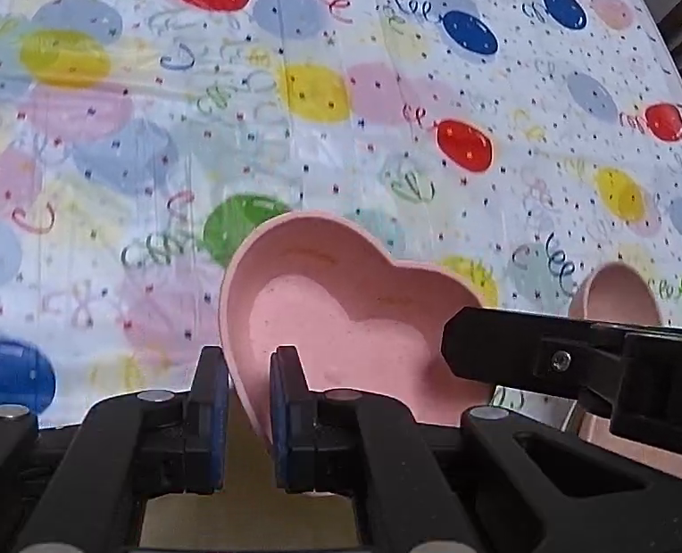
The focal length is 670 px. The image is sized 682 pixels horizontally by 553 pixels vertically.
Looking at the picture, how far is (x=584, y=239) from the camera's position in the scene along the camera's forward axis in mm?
416

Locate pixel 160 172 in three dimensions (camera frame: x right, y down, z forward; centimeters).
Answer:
(-8.6, -4.9, 30.8)

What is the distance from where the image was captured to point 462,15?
1.476 feet

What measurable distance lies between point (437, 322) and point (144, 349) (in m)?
0.14

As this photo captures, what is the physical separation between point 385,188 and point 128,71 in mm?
149

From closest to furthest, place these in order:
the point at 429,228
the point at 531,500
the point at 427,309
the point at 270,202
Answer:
the point at 531,500 < the point at 427,309 < the point at 270,202 < the point at 429,228

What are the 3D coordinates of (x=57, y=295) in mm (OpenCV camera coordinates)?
(-120, 10, 269)

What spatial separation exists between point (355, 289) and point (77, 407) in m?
0.14

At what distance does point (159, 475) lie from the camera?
9.6 cm

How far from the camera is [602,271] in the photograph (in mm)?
329

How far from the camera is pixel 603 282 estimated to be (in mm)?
334

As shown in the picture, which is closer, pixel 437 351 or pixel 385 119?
pixel 437 351

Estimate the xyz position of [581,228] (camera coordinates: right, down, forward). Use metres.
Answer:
(0.159, -0.028, 0.420)

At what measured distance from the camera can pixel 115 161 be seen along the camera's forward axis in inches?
11.84

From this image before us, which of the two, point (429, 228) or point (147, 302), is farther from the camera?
point (429, 228)

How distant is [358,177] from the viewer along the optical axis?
35.4 centimetres

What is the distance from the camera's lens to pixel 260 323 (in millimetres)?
166

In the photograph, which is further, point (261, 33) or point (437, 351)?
point (261, 33)

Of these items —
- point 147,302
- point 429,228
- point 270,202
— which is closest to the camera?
point 147,302

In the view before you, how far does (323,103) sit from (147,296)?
0.15 meters

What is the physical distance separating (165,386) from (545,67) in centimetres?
36.0

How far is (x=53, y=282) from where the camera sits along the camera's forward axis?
0.27 meters

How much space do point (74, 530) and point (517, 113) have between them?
0.42m
